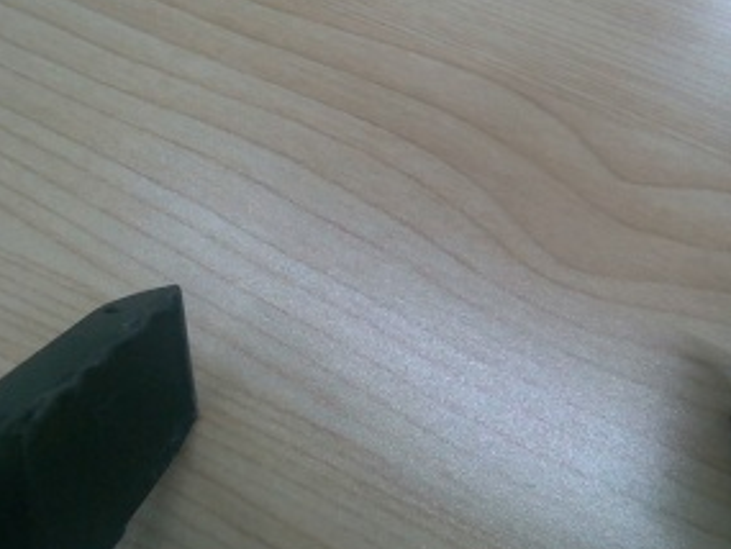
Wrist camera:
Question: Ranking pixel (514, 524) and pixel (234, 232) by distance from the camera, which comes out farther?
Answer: pixel (234, 232)

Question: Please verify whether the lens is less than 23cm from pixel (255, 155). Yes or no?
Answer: yes

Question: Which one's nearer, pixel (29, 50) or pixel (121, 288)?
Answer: pixel (121, 288)

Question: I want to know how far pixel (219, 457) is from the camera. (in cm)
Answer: 9.6cm

